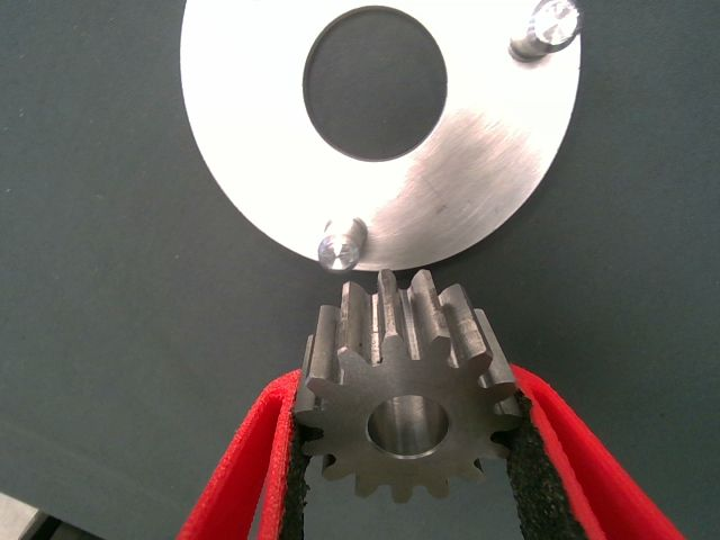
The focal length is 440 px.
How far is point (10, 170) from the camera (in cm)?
17.3
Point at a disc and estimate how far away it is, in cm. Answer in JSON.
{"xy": [431, 201], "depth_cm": 16.0}
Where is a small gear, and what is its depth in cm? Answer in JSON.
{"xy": [408, 387], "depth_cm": 7.4}
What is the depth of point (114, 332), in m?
0.200
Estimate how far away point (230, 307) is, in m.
0.191
